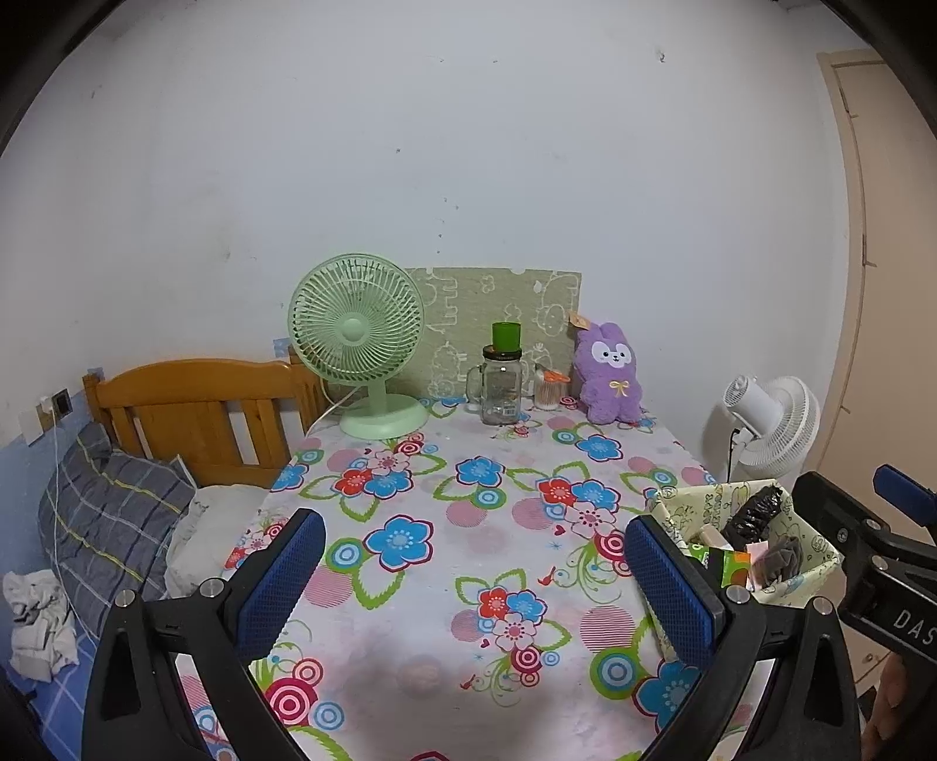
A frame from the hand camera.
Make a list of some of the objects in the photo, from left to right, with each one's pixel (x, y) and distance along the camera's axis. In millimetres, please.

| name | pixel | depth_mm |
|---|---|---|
| wooden headboard | [179, 407] | 739 |
| green desk fan | [355, 319] | 503 |
| glass mason jar mug | [495, 385] | 663 |
| clear plastic container | [550, 386] | 725 |
| purple plush toy | [604, 362] | 693 |

